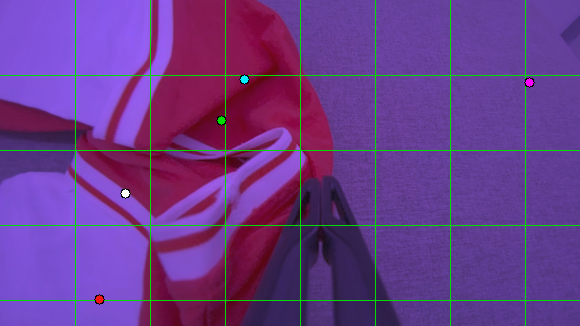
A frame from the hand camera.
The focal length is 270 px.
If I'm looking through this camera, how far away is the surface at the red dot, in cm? 13.4 cm
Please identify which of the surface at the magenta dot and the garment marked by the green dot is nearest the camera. the garment marked by the green dot
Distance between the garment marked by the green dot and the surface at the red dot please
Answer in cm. 10.8 cm
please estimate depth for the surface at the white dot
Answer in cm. 14.8 cm
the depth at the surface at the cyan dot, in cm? 15.7 cm
